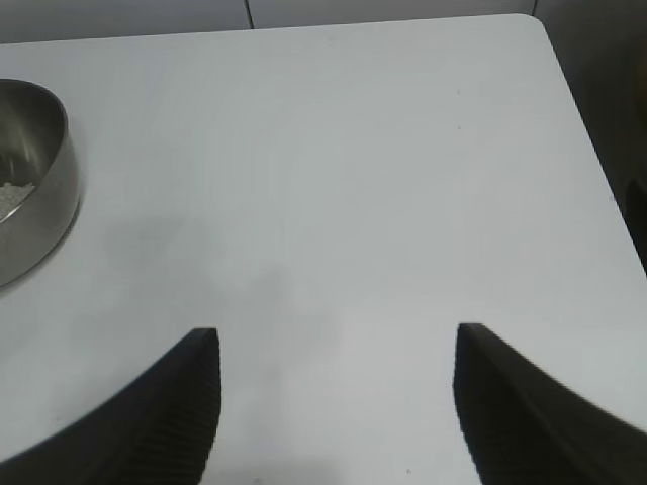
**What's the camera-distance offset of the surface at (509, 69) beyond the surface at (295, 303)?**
by 18.1 centimetres

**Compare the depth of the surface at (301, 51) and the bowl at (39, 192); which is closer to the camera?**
The bowl at (39, 192) is nearer the lens.

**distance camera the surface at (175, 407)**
About 9.1 centimetres.

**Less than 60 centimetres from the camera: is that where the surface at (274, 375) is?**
yes

